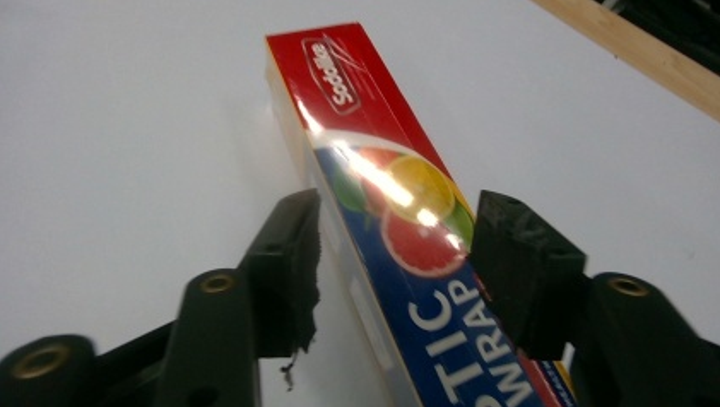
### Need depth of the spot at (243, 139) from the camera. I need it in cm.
roughly 21.7 centimeters

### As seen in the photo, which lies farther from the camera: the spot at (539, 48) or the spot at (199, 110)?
the spot at (539, 48)

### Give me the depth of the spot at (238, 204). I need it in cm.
roughly 19.7 centimeters

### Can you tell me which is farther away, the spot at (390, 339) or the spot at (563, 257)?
the spot at (390, 339)

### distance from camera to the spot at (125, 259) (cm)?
roughly 17.5 centimeters

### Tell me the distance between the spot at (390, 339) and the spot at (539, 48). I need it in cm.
roughly 27.7 centimeters

